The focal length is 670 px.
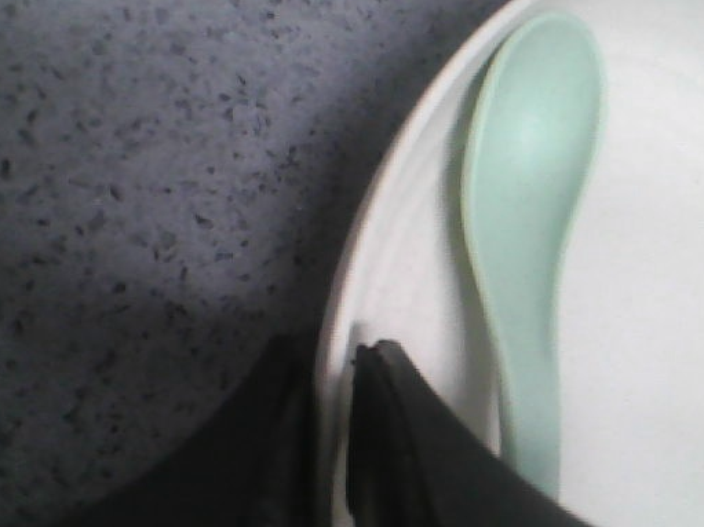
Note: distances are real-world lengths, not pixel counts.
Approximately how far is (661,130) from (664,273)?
0.041 m

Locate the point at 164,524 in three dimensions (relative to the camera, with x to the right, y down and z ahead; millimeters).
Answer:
(-18, 24, 65)

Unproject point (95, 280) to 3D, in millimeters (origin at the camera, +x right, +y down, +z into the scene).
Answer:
(-43, 3, 115)

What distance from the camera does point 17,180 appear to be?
0.110 m

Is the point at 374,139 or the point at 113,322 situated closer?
the point at 113,322

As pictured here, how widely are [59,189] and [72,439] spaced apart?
1.62 inches

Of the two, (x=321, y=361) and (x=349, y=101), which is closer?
(x=321, y=361)

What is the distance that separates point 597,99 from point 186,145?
9.5cm

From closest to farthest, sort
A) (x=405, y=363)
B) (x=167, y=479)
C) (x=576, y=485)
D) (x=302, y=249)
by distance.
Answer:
(x=167, y=479) → (x=405, y=363) → (x=302, y=249) → (x=576, y=485)

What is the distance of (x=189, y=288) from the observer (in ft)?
0.403

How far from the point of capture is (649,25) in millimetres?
177

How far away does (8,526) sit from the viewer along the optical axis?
10.6cm

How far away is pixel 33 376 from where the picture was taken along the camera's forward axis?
109 millimetres

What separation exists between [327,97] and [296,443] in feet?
0.250

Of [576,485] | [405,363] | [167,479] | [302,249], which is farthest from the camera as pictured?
[576,485]

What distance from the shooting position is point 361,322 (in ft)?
0.451

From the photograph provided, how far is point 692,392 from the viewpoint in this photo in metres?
0.188

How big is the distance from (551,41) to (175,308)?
97 millimetres

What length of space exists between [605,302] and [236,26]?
0.366ft

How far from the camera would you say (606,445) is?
171 millimetres

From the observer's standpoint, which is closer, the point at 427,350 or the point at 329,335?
the point at 329,335

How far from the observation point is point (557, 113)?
152 millimetres

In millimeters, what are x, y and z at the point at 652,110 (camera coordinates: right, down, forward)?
(84, -43, 189)
